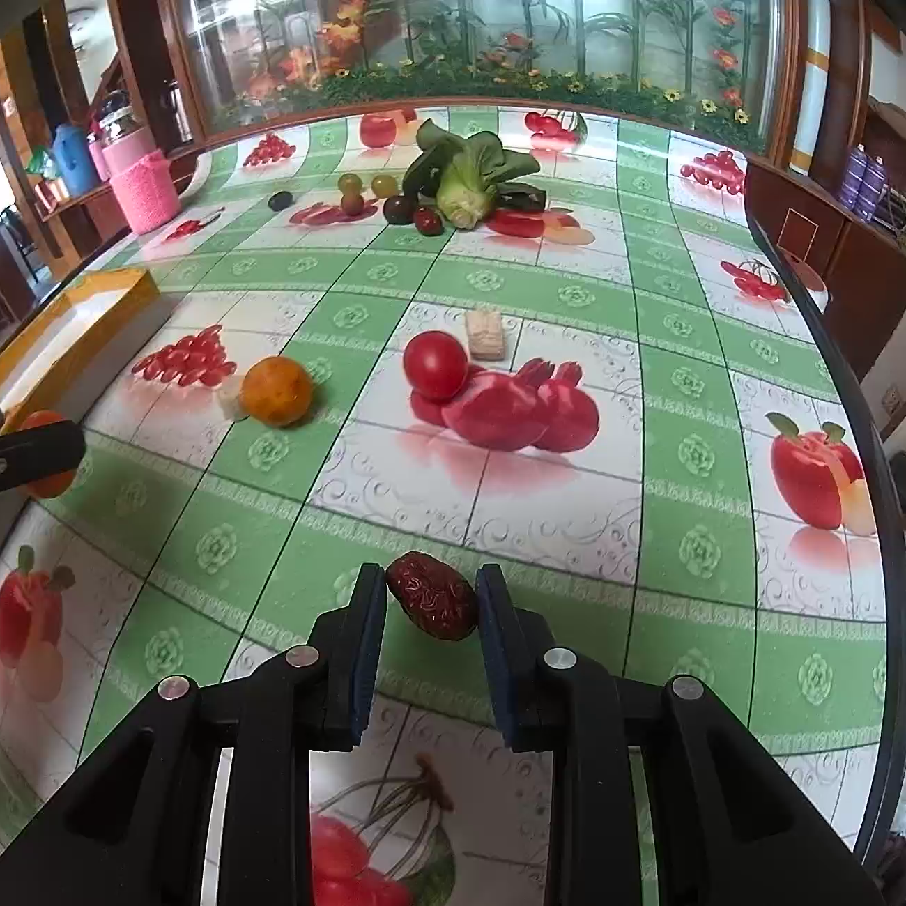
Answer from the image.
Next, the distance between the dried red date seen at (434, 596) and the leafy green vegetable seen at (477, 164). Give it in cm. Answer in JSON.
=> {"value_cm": 32.2}
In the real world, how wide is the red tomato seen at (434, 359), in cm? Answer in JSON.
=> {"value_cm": 2.8}
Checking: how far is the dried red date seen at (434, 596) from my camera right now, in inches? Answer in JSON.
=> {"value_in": 4.5}
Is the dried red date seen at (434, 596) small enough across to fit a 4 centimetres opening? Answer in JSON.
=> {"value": true}
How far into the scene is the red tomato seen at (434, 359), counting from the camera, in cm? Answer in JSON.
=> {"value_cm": 17.8}
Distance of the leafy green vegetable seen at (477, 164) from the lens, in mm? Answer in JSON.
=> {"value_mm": 277}
